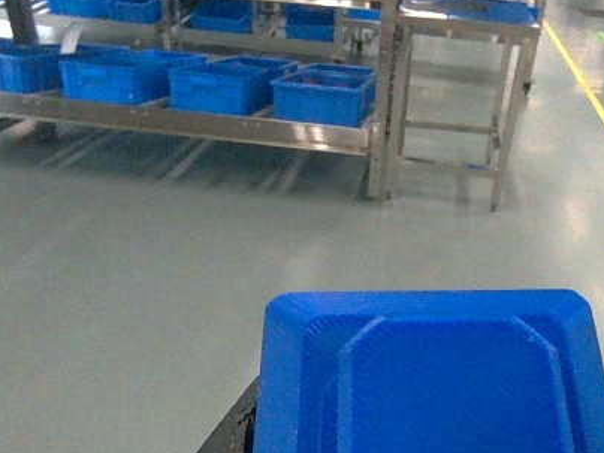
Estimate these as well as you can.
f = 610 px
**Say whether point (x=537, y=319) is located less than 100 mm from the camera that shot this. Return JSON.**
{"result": true}

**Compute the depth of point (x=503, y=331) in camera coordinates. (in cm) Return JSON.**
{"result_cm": 6.8}

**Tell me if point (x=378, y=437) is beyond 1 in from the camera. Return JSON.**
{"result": true}

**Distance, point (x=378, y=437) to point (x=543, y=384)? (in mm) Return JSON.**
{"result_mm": 20}

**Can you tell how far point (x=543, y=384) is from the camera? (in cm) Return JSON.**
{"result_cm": 6.6}

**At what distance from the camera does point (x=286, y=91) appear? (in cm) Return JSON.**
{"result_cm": 232.9}

